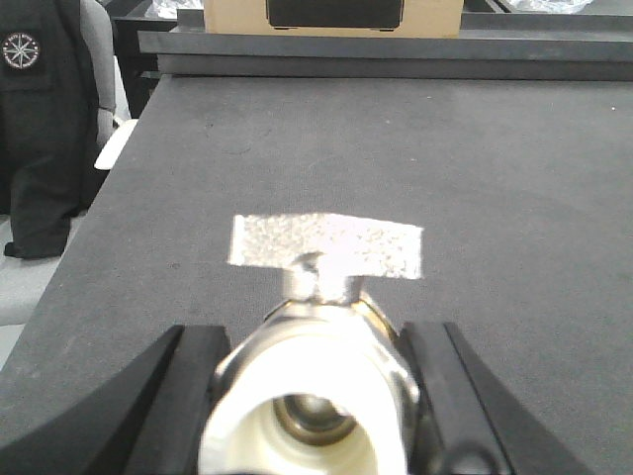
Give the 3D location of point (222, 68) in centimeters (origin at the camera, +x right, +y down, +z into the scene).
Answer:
(-15.8, -28.0, 93.3)

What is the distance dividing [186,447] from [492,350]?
16.39 inches

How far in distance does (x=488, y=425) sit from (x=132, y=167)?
0.665 m

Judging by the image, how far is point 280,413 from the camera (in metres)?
0.105

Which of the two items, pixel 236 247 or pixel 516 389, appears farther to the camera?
pixel 516 389

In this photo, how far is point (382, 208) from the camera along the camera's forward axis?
0.631m

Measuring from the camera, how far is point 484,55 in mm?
955

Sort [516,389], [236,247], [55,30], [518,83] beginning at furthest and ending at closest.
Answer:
[55,30]
[518,83]
[516,389]
[236,247]

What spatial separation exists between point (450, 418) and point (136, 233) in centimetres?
53.3

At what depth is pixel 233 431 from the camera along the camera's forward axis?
8.8 cm

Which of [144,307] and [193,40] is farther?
[193,40]

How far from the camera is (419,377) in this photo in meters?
0.093

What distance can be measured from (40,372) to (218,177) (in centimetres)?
32.8

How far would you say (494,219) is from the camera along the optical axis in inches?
23.72

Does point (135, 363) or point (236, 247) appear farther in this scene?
point (236, 247)

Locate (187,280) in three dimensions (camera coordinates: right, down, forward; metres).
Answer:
(-0.122, 0.067, 0.505)

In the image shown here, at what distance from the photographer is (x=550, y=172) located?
0.689 meters

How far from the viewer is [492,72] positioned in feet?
3.182

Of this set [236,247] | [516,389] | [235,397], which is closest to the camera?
[235,397]

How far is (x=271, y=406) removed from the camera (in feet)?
0.343

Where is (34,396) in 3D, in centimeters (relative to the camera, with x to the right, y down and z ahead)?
(-21.3, 14.2, 38.6)

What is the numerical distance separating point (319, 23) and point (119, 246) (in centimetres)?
61.7

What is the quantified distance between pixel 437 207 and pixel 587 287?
190mm
